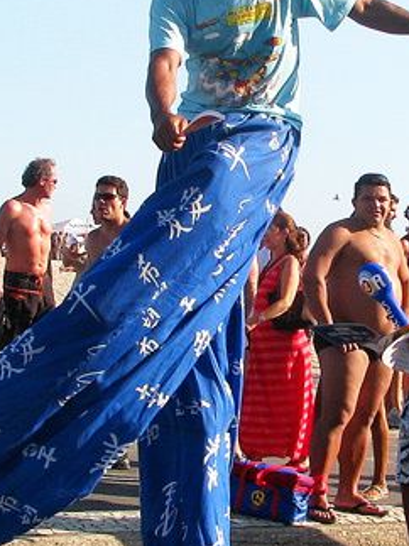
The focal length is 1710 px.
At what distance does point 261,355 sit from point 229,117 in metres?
5.56

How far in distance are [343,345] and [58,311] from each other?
4.31 meters

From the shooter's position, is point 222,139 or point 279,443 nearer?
point 222,139

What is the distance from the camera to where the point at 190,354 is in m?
4.68

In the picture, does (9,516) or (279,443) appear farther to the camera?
(279,443)

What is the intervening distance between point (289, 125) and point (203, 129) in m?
0.31

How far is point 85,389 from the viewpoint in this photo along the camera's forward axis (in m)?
4.55

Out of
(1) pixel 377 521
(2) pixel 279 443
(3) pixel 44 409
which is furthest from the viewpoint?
(2) pixel 279 443

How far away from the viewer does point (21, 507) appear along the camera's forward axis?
4.63 meters

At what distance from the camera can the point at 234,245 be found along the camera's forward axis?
4.73 metres

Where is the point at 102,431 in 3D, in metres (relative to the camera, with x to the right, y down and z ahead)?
(-0.27, 0.42, 4.57)

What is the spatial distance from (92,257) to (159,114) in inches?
233

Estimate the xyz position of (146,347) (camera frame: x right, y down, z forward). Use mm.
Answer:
(-156, 199, 4581)

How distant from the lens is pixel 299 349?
10.3 metres

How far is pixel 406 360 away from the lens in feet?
25.2

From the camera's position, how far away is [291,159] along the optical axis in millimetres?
4989

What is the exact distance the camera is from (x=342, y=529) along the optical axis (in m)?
8.31

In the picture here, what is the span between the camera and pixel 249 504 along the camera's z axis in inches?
325

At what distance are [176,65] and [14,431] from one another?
115cm

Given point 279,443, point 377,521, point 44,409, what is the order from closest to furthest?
point 44,409
point 377,521
point 279,443

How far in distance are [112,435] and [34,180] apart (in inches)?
272

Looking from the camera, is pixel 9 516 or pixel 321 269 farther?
pixel 321 269

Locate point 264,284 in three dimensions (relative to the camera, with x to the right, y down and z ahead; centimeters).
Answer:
(36, 7, 1020)
